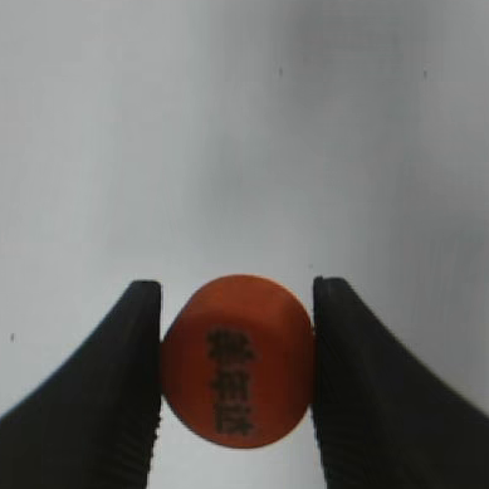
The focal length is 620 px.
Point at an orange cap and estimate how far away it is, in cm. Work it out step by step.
Pixel: (238, 347)
Opposite edges: (237, 275), (237, 446)
Apparent size = 446 - 275 = 171 px
True size: about 3.0 cm
Distance = focal length * true size / apparent size = 620 * 3.0 / 171 = 10.9 cm
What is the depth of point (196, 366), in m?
0.11
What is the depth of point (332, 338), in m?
0.10
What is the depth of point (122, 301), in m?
0.11
